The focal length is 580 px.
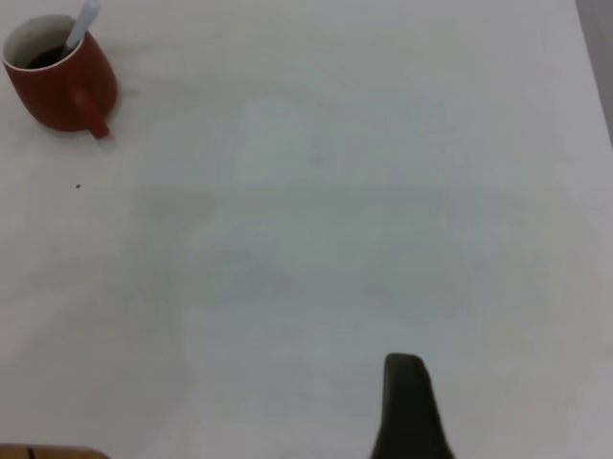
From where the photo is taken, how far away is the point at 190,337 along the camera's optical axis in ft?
1.63

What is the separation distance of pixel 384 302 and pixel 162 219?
223 mm

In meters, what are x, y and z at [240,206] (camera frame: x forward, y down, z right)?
(0.559, -0.027, -0.058)

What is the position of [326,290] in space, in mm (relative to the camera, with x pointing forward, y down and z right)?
(514, 49, 22)

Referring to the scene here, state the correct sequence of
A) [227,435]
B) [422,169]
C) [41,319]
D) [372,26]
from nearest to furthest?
[227,435] → [41,319] → [422,169] → [372,26]

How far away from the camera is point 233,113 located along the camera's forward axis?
2.018 feet

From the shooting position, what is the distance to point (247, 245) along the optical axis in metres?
0.54

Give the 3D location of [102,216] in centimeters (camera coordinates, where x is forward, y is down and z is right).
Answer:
(55.9, -1.7, -19.0)

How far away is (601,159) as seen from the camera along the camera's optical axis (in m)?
0.57

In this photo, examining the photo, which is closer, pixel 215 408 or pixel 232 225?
pixel 215 408

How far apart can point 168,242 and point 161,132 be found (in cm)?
13.1

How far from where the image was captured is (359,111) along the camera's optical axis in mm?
611

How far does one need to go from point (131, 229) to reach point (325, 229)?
0.18 m

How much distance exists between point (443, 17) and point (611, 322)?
0.38 m

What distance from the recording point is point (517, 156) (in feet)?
1.89

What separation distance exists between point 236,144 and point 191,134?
0.05 m

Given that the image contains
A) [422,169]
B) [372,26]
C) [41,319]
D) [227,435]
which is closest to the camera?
[227,435]

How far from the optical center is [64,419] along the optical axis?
467mm

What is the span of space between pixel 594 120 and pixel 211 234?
40.1cm

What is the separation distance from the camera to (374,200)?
55.7 centimetres

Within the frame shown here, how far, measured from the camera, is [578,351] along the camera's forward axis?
480mm

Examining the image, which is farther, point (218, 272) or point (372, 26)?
point (372, 26)

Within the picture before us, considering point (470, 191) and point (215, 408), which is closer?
point (215, 408)
